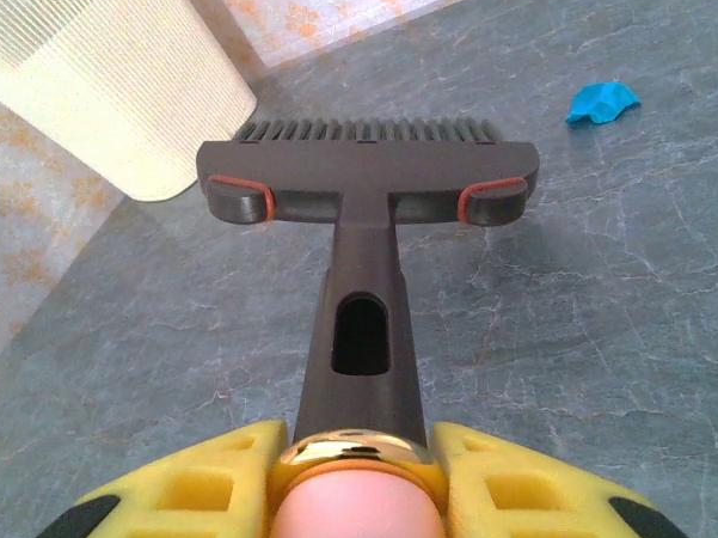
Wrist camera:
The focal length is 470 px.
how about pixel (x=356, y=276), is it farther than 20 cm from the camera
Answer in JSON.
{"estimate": false}
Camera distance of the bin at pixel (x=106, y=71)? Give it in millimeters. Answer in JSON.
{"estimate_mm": 482}
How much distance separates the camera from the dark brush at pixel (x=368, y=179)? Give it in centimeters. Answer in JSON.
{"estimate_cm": 17.3}
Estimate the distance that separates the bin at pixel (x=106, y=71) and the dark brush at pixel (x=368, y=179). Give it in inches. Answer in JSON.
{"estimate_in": 17.4}
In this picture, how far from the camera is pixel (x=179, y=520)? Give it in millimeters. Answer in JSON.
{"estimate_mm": 63}
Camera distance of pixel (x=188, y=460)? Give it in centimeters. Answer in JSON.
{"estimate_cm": 7.6}
